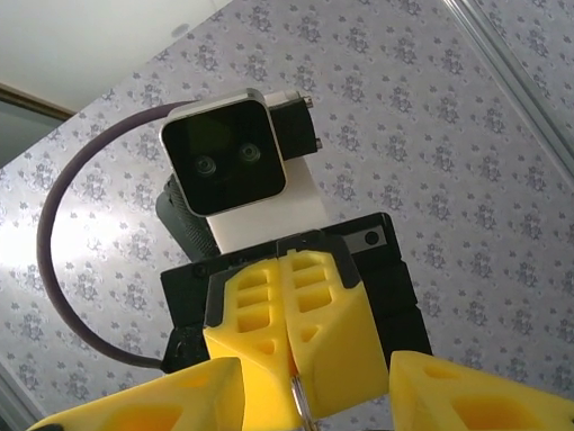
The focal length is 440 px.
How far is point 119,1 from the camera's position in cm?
238.8

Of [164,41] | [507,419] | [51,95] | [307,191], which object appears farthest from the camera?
[164,41]

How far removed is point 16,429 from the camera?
77.6 centimetres

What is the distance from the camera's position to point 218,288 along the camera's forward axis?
6.15 inches

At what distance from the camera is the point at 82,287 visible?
0.782m

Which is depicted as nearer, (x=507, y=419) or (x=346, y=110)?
(x=507, y=419)

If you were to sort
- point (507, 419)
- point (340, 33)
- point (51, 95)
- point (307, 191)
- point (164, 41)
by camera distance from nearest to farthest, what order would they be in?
point (507, 419) → point (307, 191) → point (340, 33) → point (51, 95) → point (164, 41)

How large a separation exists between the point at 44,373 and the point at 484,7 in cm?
98.6

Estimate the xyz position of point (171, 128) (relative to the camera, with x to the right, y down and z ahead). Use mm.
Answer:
(-45, -34, 173)

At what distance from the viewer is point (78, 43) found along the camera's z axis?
8.079ft

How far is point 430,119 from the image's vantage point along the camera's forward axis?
30.30 inches

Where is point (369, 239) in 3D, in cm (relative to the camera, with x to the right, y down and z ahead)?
(3.7, 1.1, 19.6)

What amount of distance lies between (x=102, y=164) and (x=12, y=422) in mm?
465

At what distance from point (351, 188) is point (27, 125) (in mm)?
2741

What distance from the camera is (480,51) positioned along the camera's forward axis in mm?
760

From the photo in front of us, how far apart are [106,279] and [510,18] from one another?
0.806 m

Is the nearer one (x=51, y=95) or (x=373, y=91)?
(x=373, y=91)

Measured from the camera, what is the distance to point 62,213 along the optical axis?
78.0 centimetres

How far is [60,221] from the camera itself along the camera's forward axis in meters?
0.781

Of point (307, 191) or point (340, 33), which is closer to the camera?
point (307, 191)

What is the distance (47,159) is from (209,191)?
0.710m

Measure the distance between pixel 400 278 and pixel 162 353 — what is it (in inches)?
26.90

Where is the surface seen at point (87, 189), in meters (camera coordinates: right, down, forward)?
(-0.346, -0.045, 0.778)
